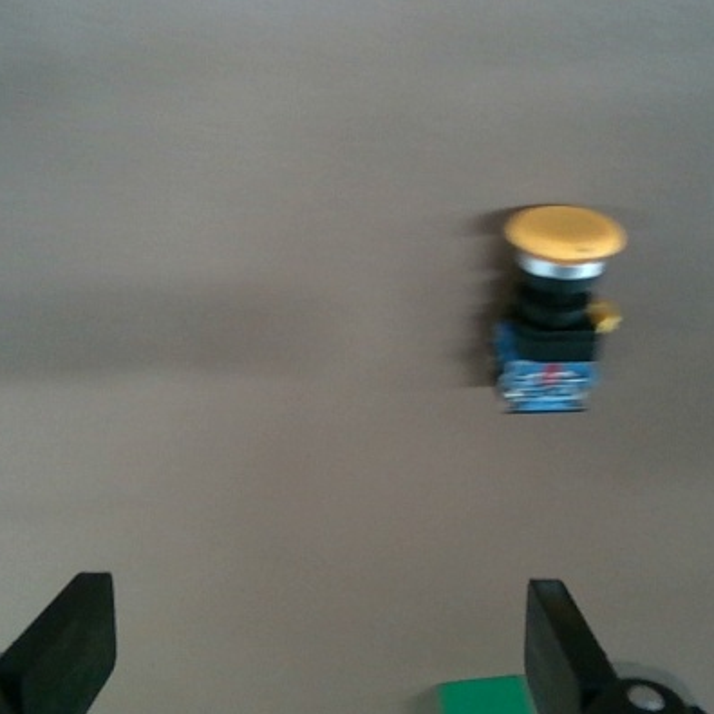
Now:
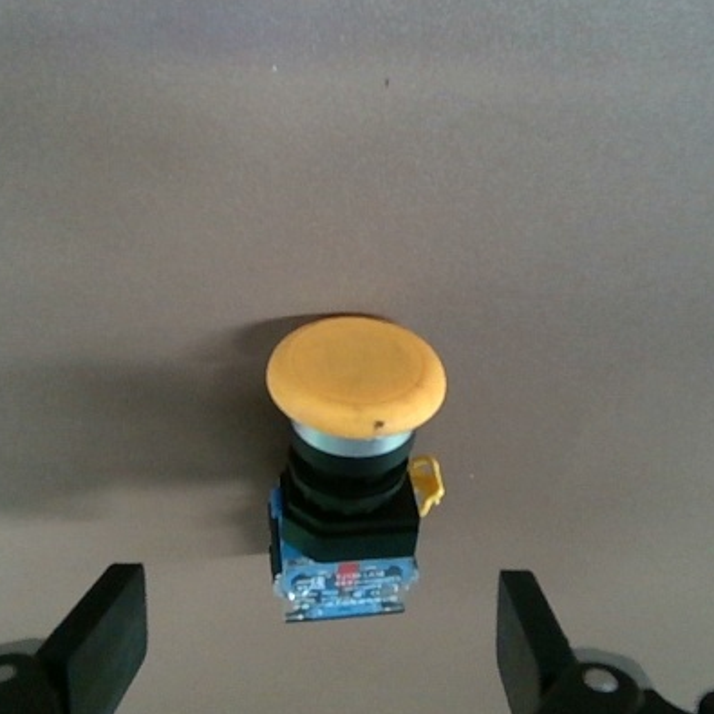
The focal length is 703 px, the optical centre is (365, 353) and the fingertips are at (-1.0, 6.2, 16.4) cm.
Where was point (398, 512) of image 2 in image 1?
[588, 324]
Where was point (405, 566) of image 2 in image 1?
[590, 370]
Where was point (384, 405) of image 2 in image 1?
[586, 241]
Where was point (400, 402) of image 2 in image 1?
[597, 240]
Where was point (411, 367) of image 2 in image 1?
[599, 225]
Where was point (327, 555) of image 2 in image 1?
[539, 355]
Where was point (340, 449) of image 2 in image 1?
[553, 273]
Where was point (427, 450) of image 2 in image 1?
[608, 294]
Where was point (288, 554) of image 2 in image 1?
[510, 359]
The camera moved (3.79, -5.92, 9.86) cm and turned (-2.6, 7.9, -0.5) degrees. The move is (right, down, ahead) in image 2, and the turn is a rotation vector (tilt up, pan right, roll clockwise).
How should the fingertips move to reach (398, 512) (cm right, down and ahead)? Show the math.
In image 1: (588, 324)
Lens distortion: small
Corrected for the turn = (588, 324) rotated by (2.6, -7.9, 0.5) degrees = (486, 295)
Disparity in y = 295 - 512 = -217 px
Pixels from centre = 295 - 353 = -58 px
Depth = (focal length * move down - pixels from centre * move ahead) / disparity = (703 * (-5.92) - (-58) * 9.86) / (-217) = (-4161.76 - (-571.88)) / (-217) = -3589.88 / (-217) = 16.5 cm
Right of the camera = (x - centre x) * depth / focal length = (398 - 365) * 16.5 / 703 = 0.8 cm
Down from the camera = (y - centre y) * depth / focal length = (512 - 353) * 16.5 / 703 = 3.7 cm
From the fingertips = (right, down, depth) - fingertips = (0.8, 3.7, 16.5) - (-1.0, 6.2, 16.4) = (1.8, -2.5, 0.1) cm
Between the fingers? no
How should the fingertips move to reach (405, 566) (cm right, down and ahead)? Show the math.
In image 1: (590, 370)
Lens distortion: small
Corrected for the turn = (590, 370) rotated by (2.6, -7.9, 0.5) degrees = (487, 339)
Disparity in y = 339 - 566 = -227 px
Pixels from centre = 339 - 353 = -14 px
Depth = (focal length * move down - pixels from centre * move ahead) / disparity = (703 * (-5.92) - (-14) * 9.86) / (-227) = (-4161.76 - (-138.04)) / (-227) = -4023.72 / (-227) = 17.7 cm
Right of the camera = (x - centre x) * depth / focal length = (405 - 365) * 17.7 / 703 = 1.0 cm
Down from the camera = (y - centre y) * depth / focal length = (566 - 353) * 17.7 / 703 = 5.4 cm
From the fingertips = (right, down, depth) - fingertips = (1.0, 5.4, 17.7) - (-1.0, 6.2, 16.4) = (2.0, -0.8, 1.3) cm
Between the fingers? maybe
